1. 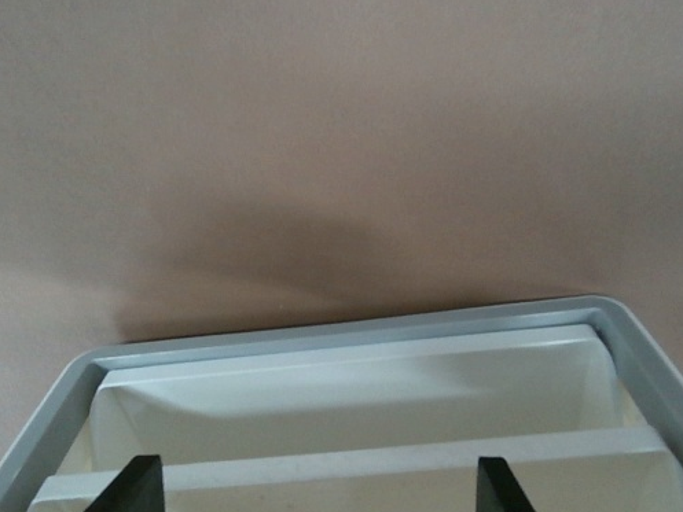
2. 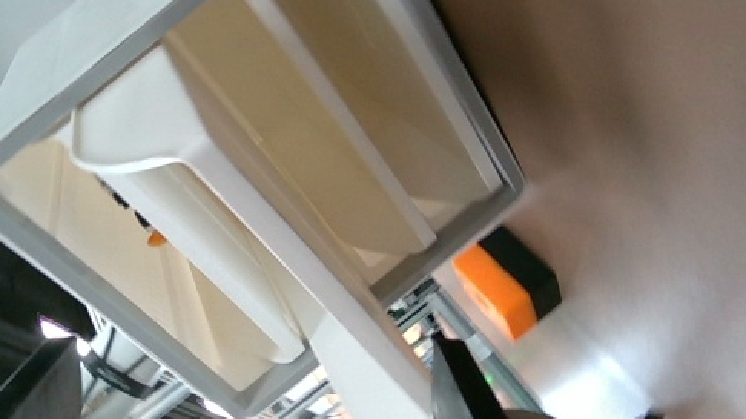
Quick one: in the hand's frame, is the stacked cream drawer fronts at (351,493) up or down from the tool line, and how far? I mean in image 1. Down 2.4 centimetres.
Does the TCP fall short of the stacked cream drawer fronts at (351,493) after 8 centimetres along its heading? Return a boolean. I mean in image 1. False
